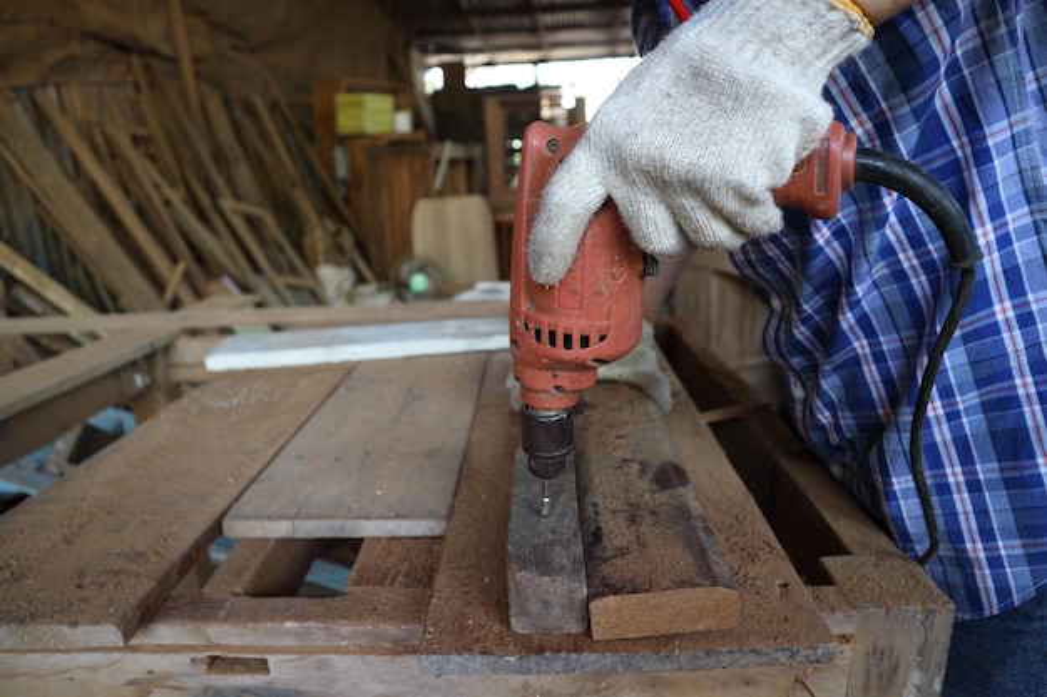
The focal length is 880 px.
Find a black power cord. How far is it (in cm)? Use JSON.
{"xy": [959, 261], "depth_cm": 50.4}
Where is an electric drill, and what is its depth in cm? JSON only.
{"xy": [602, 289], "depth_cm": 52.1}
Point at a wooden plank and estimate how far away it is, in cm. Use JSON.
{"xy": [512, 652], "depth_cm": 47.2}
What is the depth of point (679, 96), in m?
0.46
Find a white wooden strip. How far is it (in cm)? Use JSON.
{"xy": [358, 345], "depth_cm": 96.7}
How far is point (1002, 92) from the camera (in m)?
0.53
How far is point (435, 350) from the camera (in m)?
0.98
